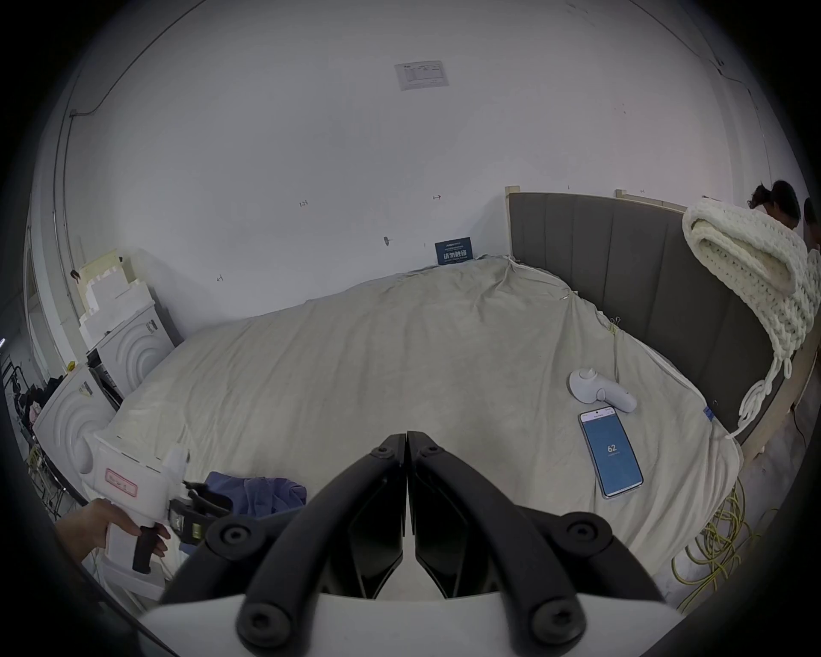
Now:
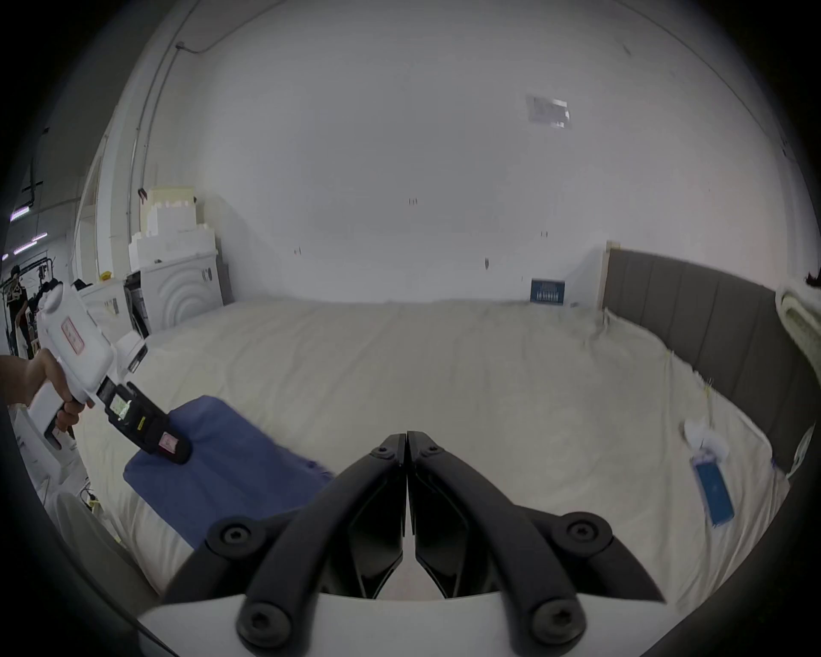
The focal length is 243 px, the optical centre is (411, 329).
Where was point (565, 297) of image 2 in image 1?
[473, 252]
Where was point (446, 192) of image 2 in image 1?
[331, 184]
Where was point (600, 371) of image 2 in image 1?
[483, 331]
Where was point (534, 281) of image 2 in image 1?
[438, 244]
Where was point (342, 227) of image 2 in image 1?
[249, 245]
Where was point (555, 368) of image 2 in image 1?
[435, 339]
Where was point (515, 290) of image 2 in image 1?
[421, 257]
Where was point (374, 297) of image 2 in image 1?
[296, 299]
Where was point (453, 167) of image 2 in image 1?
[333, 159]
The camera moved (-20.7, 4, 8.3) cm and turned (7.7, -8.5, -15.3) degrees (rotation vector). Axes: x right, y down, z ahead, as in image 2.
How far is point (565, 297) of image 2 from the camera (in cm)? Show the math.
In image 1: (473, 252)
Lens distortion: too large to triangulate
Estimated depth ≈ 104.1 cm
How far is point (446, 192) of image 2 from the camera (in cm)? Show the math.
In image 1: (331, 184)
Lens distortion: too large to triangulate
Estimated depth ≈ 98.3 cm
